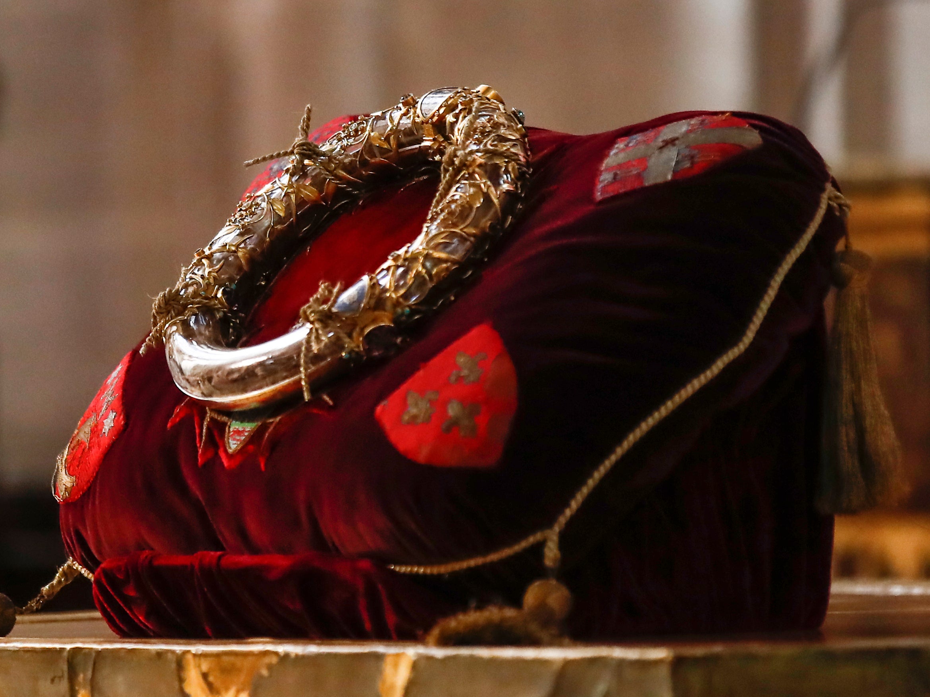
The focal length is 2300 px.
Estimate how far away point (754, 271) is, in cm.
118.6
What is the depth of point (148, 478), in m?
1.37
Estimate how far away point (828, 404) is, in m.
1.26
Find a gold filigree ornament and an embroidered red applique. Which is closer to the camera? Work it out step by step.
Gold filigree ornament: pixel (310, 203), depth ≈ 143.9 cm
Embroidered red applique: pixel (673, 152), depth ≈ 123.1 cm
Comparison: 123.1 < 143.9
Closer to the camera: embroidered red applique
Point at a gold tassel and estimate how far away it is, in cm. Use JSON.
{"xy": [855, 404], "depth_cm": 126.1}
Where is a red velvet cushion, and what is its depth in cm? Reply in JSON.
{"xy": [565, 409], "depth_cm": 116.8}
